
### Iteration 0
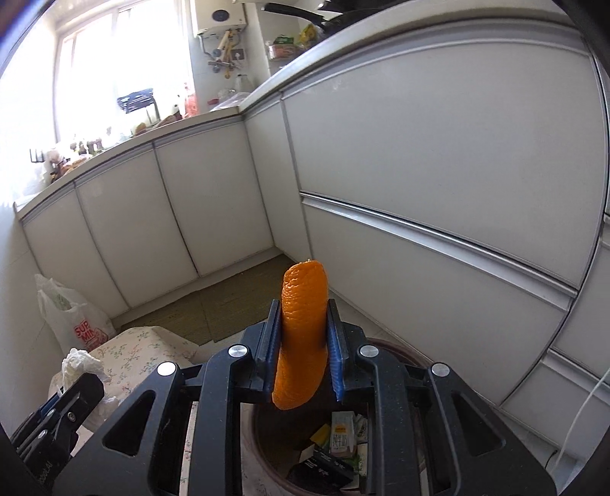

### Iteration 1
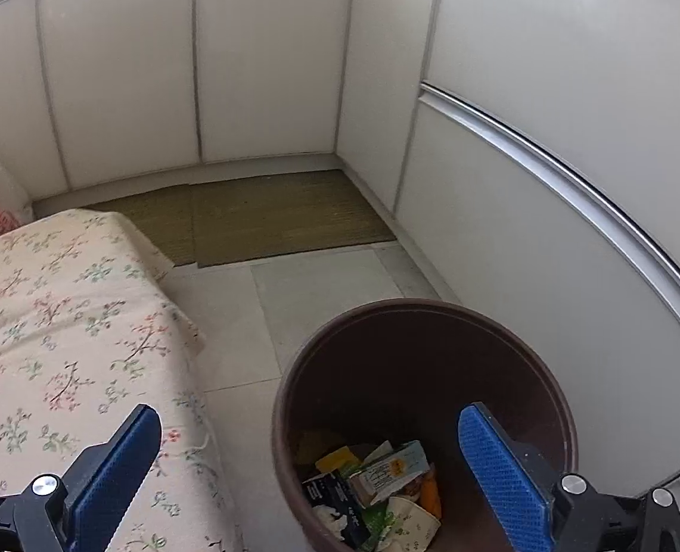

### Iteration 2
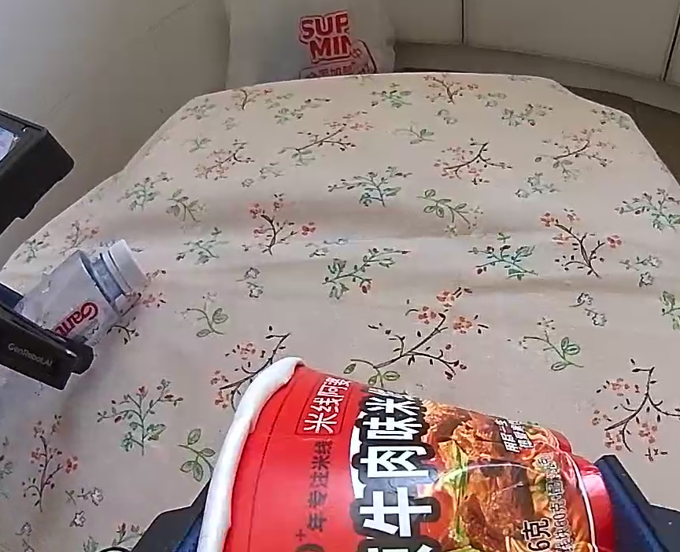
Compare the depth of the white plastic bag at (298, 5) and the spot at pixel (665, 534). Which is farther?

The white plastic bag at (298, 5).

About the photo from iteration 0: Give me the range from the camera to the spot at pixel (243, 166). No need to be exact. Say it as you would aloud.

Ninety-six centimetres.

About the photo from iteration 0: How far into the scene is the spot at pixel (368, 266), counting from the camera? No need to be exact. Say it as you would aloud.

Fifty-six centimetres.

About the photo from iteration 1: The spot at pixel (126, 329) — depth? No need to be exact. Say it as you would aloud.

Thirty-two centimetres.

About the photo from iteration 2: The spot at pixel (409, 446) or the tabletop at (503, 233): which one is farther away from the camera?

The tabletop at (503, 233).

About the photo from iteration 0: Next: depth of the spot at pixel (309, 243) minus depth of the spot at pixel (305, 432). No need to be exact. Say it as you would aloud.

Forty-one centimetres.

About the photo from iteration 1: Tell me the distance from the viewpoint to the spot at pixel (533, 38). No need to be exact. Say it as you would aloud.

Thirty-seven centimetres.

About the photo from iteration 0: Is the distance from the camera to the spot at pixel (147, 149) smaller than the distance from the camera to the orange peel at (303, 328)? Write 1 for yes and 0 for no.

0

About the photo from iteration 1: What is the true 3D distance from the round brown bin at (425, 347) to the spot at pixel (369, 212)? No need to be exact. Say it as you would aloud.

Sixty-nine centimetres.

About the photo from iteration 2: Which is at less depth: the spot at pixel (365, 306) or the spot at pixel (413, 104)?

The spot at pixel (365, 306).

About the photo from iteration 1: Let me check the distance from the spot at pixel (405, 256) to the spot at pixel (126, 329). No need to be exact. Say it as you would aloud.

Sixty-eight centimetres.

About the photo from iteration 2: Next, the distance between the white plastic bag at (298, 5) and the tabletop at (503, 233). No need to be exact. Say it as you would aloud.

Sixty-two centimetres.

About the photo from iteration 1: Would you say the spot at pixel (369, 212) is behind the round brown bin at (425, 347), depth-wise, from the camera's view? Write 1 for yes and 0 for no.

1

